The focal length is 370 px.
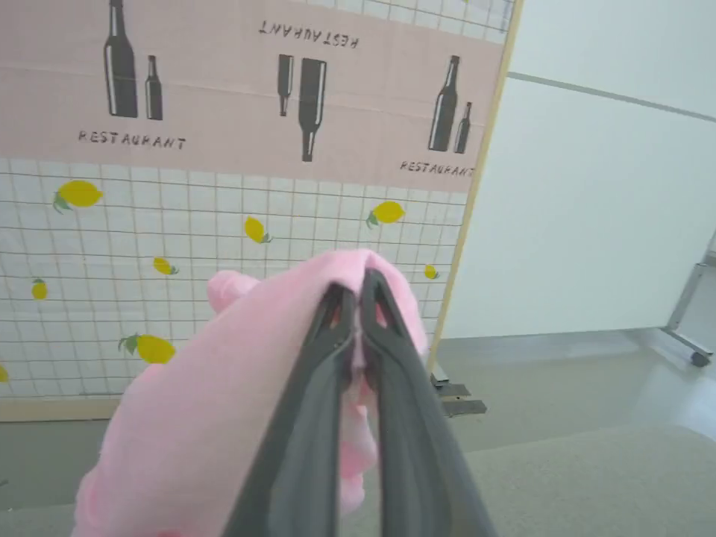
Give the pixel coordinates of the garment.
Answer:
(221, 417)

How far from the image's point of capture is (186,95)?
0.602m

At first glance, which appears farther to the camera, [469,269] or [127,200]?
[469,269]

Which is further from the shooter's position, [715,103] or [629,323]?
[629,323]

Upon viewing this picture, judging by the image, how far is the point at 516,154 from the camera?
1.004m

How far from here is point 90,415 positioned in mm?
828

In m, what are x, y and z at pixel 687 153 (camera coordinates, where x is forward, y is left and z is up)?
(1.152, -1.051, 0.368)

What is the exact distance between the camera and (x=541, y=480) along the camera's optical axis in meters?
0.464

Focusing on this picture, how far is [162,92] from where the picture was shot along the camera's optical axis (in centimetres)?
59.1

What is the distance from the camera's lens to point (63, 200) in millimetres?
621

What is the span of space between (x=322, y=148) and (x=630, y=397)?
123.9 centimetres

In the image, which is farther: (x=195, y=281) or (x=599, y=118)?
(x=599, y=118)

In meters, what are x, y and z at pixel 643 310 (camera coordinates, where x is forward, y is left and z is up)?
(1.427, -1.098, -0.162)

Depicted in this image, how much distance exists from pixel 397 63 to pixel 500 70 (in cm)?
22.0

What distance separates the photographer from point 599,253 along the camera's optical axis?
1.242 metres

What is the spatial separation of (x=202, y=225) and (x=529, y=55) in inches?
34.49

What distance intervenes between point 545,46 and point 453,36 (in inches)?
14.74

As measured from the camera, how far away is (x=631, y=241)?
4.108 ft
